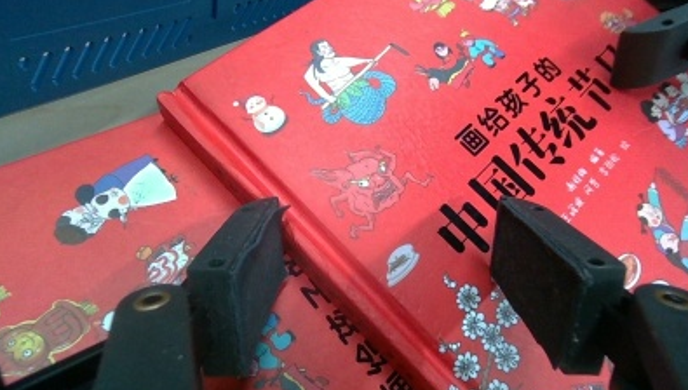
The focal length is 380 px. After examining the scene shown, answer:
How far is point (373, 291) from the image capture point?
88 millimetres

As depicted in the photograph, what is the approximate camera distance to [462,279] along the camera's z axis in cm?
9.1

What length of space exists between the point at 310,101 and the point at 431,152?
3.5 cm

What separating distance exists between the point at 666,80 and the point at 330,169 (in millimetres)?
139

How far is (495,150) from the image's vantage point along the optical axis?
0.105 m

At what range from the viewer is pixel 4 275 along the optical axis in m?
0.087

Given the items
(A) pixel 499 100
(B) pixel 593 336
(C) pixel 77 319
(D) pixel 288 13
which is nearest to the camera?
(B) pixel 593 336

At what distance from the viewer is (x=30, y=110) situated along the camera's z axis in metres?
0.133

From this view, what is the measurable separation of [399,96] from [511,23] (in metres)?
0.067

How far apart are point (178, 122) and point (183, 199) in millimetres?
20

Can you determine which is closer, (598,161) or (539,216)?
(539,216)

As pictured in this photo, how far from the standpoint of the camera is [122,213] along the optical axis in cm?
10.2

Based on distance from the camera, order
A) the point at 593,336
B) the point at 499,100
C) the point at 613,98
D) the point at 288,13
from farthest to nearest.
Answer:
the point at 288,13
the point at 613,98
the point at 499,100
the point at 593,336

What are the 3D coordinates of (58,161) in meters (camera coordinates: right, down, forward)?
(-0.078, -0.009, 0.105)

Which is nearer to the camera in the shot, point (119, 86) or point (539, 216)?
point (539, 216)

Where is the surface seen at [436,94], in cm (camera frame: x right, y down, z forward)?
(2.7, -2.9, 11.1)

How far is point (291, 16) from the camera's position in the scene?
0.114m

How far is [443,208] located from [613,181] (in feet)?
0.189

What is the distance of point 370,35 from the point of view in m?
0.117

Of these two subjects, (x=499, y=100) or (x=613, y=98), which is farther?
(x=613, y=98)

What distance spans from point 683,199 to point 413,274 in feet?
0.345

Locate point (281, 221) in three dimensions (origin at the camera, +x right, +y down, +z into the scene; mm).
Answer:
(-15, 6, 90)

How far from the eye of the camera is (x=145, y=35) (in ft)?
0.477
